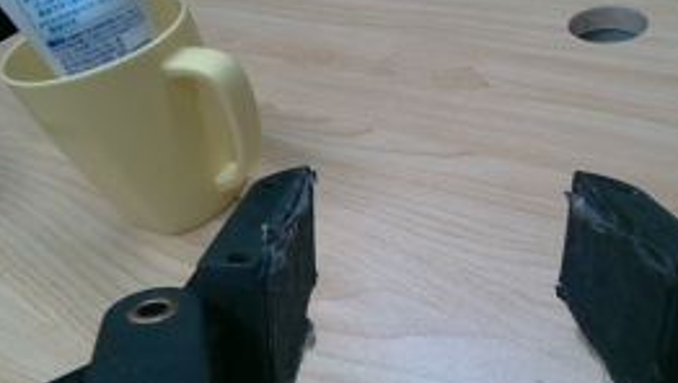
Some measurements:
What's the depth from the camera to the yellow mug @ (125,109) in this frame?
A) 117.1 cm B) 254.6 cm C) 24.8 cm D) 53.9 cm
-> C)
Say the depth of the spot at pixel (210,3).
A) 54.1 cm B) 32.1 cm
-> A)
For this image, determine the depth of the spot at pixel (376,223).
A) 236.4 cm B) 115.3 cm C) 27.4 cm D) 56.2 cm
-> C)
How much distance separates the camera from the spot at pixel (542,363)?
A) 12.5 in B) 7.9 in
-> B)
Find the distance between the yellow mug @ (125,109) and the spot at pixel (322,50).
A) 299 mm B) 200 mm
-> B)
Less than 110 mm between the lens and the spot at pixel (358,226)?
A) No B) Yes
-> A)
